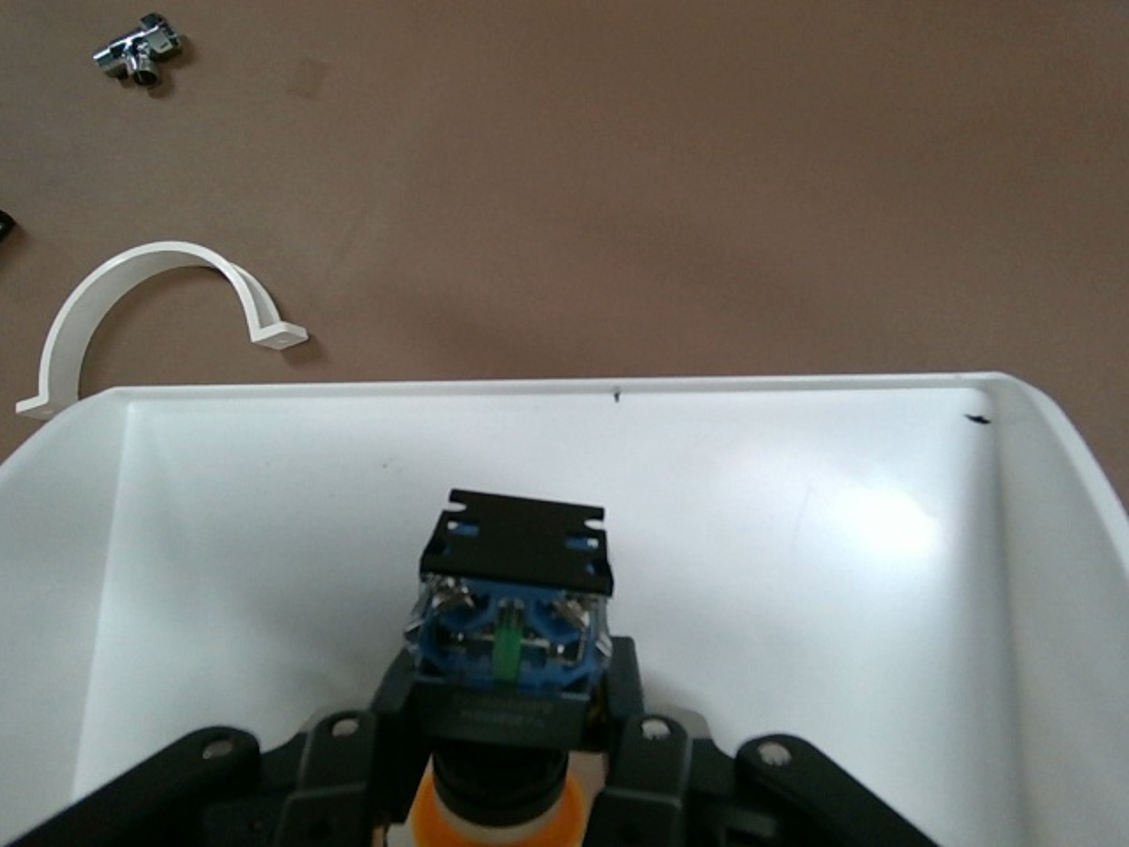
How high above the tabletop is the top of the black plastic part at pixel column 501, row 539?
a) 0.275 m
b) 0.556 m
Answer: a) 0.275 m
